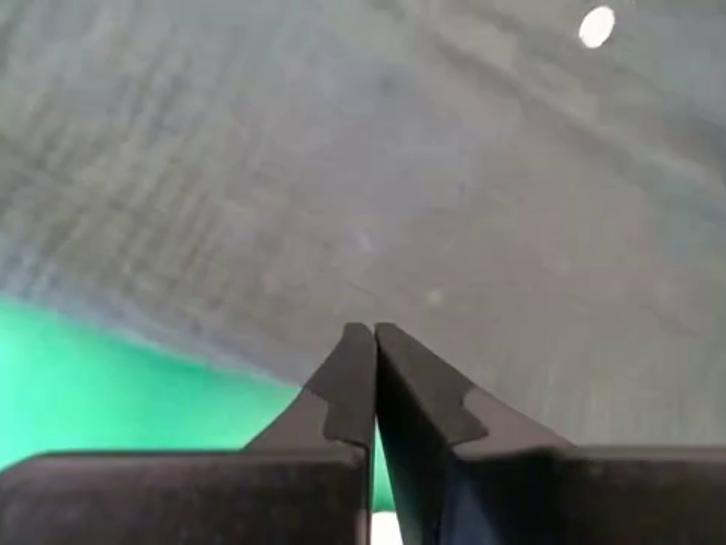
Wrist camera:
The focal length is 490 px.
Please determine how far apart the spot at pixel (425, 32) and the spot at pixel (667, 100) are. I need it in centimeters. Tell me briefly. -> roughly 10.4 cm
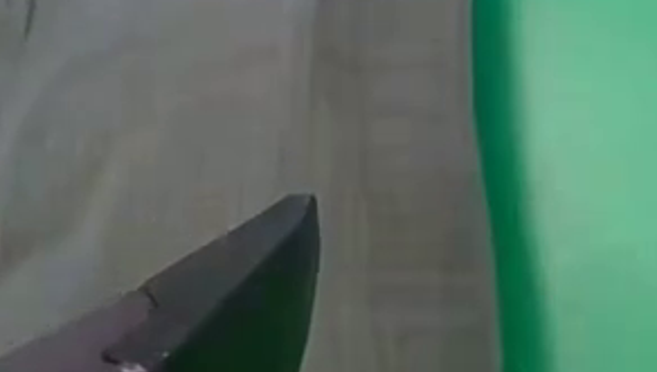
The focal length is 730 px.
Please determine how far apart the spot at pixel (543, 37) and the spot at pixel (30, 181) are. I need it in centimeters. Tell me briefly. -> roughly 19.2 cm
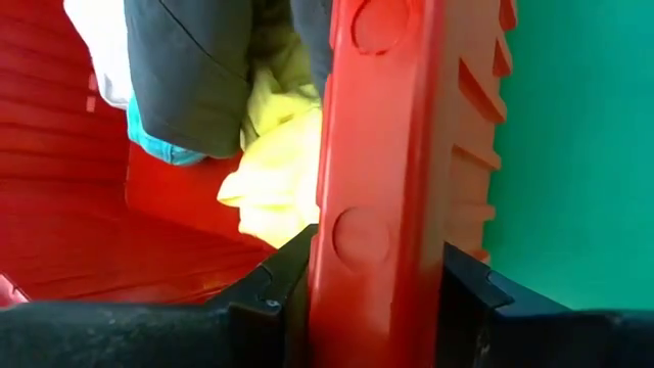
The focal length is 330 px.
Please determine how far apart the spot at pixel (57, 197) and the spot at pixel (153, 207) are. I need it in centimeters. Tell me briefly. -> roughly 8.6 cm
